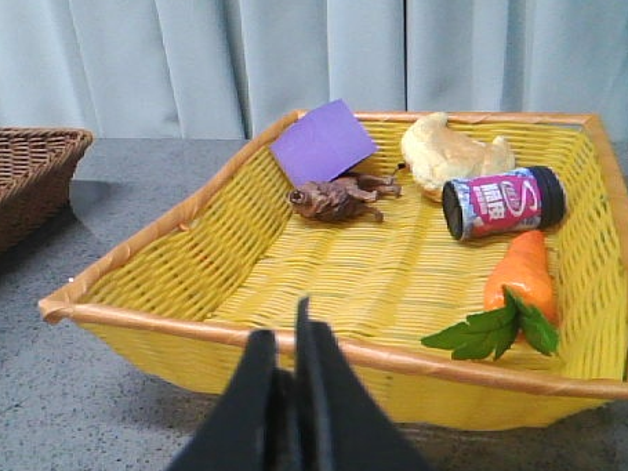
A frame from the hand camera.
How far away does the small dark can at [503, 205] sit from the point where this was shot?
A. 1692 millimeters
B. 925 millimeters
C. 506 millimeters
C. 506 millimeters
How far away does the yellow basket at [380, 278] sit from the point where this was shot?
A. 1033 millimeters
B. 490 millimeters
B. 490 millimeters
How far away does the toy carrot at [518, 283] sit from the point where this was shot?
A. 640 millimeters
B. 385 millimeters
B. 385 millimeters
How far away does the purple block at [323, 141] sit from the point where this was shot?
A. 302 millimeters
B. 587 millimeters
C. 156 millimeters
B. 587 millimeters
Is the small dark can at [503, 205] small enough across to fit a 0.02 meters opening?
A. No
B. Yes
A. No
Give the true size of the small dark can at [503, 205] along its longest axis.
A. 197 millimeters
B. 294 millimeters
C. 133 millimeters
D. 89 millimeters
D. 89 millimeters
